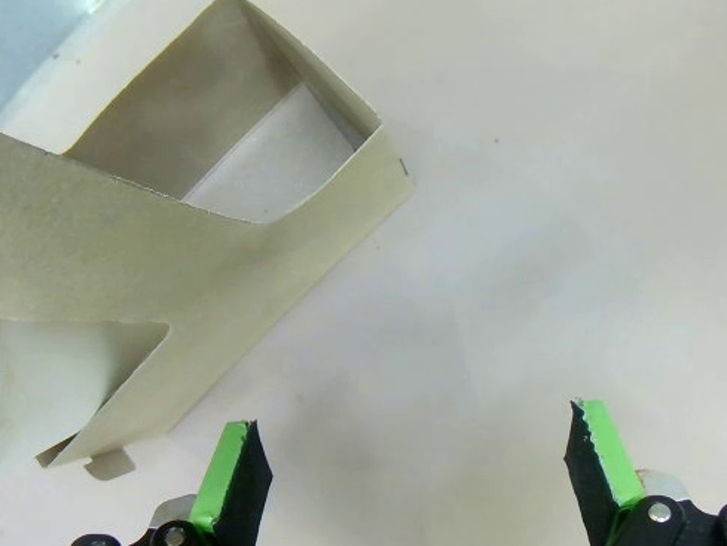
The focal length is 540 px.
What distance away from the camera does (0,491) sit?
289 millimetres

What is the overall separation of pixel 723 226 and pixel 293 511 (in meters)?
0.25

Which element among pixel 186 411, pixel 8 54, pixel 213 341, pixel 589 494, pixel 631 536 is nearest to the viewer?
pixel 631 536

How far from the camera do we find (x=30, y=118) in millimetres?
307

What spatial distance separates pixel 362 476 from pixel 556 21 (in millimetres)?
243

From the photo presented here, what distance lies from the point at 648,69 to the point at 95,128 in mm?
251

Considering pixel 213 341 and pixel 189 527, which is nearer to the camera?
pixel 189 527

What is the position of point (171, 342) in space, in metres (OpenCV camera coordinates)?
(-0.069, 0.025, 0.185)

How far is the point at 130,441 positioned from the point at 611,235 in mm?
250

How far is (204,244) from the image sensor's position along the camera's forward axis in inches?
6.11

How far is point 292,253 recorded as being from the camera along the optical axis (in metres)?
0.20

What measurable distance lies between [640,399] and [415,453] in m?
0.11

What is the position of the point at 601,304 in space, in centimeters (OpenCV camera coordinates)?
(10.6, 1.4, 22.4)

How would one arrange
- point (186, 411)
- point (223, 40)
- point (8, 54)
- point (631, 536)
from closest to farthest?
point (631, 536), point (223, 40), point (186, 411), point (8, 54)

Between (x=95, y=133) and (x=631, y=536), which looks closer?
(x=631, y=536)

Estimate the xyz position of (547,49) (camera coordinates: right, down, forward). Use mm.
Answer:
(89, -111, 239)

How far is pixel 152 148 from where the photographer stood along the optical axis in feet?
0.73

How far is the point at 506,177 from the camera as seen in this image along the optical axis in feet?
0.78

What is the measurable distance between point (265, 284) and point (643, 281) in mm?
164

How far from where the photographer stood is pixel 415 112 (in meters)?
0.25

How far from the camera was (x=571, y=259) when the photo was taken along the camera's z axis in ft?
0.75

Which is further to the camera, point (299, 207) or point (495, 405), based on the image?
point (495, 405)

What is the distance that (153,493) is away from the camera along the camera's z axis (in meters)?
0.26
